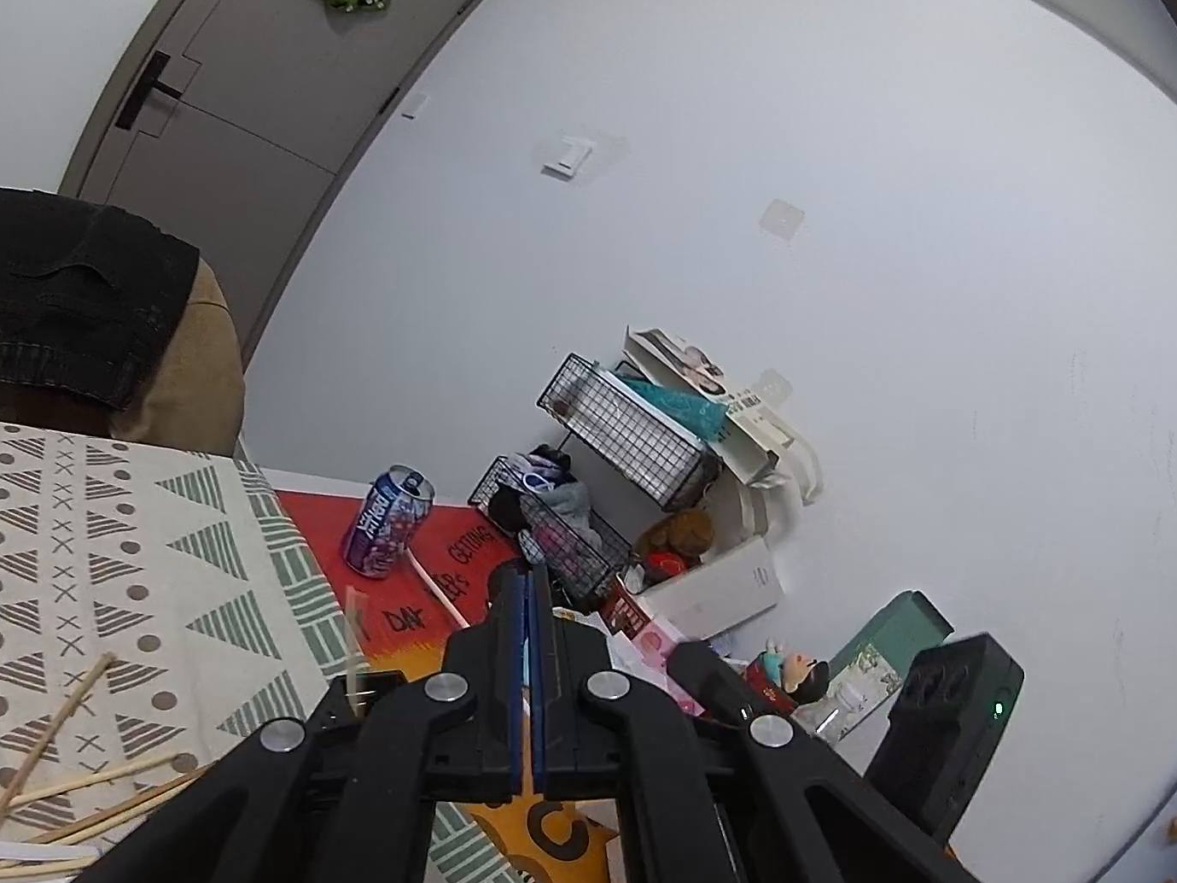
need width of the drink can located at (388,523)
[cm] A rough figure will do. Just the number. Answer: 6
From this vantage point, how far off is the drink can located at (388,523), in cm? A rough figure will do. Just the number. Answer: 50
